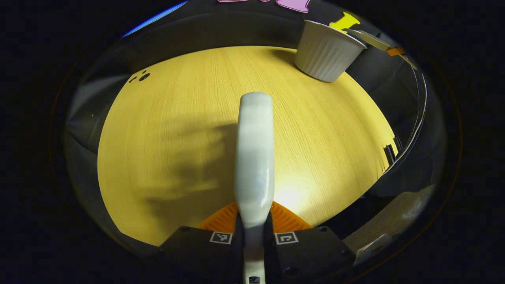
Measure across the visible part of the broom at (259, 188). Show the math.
Real size ≈ 3.0 cm
Opposite edges: (234, 188), (274, 188)
Size in pixels = 274 − 234 = 40 px
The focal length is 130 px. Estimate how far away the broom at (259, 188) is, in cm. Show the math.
Depth = focal length × real size / size in pixels = 130 × 3.0 / 40 = 9.8 cm
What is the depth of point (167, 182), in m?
0.159
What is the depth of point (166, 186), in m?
0.156
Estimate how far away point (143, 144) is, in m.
0.173
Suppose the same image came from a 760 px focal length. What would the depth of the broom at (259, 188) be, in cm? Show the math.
Depth = focal length × real size / size in pixels = 760 × 3.0 / 40 = 57.0 cm
